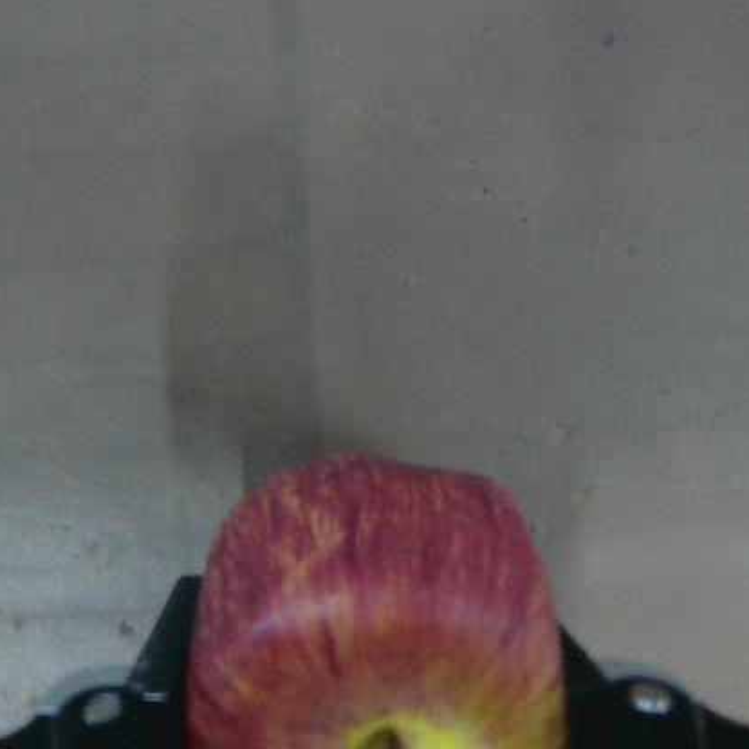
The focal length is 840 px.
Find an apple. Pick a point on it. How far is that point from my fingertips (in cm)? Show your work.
Where the fingertips would meet: pixel (347, 620), depth ≈ 16.0 cm
Apple: pixel (376, 614), depth ≈ 11.2 cm
Ahead = object depth - fingertip depth = 11.2 - 16.0 = -4.8 cm
Right of the fingertips ≈ 0.0 cm
Down from the fingertips ≈ -1.8 cm
Straight-line distance = √(ahead² + right² + down²) = √((-4.8)² + 0.0² + (-1.8)²) = 5.1 cm
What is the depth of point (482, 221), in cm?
16.6
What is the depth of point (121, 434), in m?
0.170
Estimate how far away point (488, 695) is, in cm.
11.0
